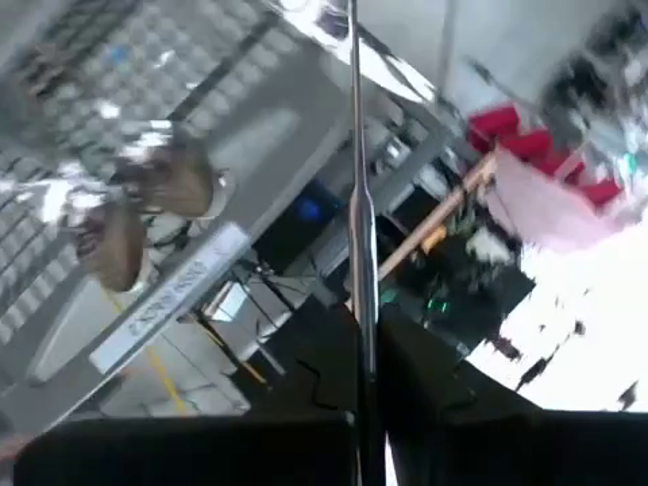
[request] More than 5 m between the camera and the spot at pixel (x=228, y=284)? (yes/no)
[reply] No.
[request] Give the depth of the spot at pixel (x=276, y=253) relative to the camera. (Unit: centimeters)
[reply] It's roughly 221.3 cm from the lens.
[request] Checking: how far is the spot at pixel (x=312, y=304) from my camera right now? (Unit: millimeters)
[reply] 2768 mm or so.
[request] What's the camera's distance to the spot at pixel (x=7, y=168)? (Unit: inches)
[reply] Approximately 8.1 in.
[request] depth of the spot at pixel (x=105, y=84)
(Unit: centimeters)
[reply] Approximately 20.9 cm.
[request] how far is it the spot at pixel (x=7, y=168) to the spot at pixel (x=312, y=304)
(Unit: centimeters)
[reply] Estimated: 259.8 cm.
